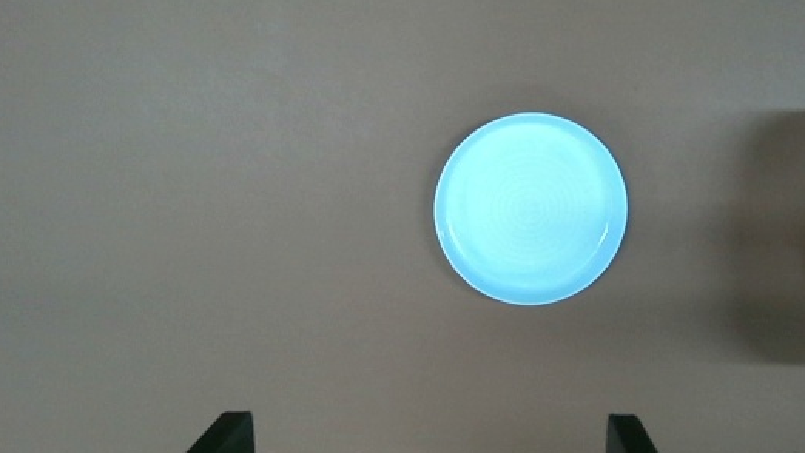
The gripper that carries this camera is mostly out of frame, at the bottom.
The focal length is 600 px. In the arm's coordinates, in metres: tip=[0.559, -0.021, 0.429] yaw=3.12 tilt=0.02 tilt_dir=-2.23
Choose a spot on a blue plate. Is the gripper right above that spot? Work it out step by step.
Blue plate: at (532, 191)
Going straight down, the gripper lands at: (452, 255)
Error right in the image ≈ 0.081 m
Error up in the image ≈ 0.061 m
Image right, in the arm's axes = (cos(yaw), sin(yaw)) = (cos(3.12), sin(3.12)) = (-1.000, 0.022)
Image up, in the arm's axes = (-sin(yaw), cos(yaw)) = (-0.022, -1.000)
Move = error right · image right + error up · image up = 0.081 · (-1.000, 0.022) + 0.061 · (-0.022, -1.000) = (-0.082, -0.059) m
Target = tip + move = (0.559, -0.021) + (-0.082, -0.059) = (0.477, -0.080) m
Length of the move = √((-0.082)² + (-0.059)²) = 0.101 m
Lined up (within 0.02 m)? 0.101 ≥ 0.02, so no
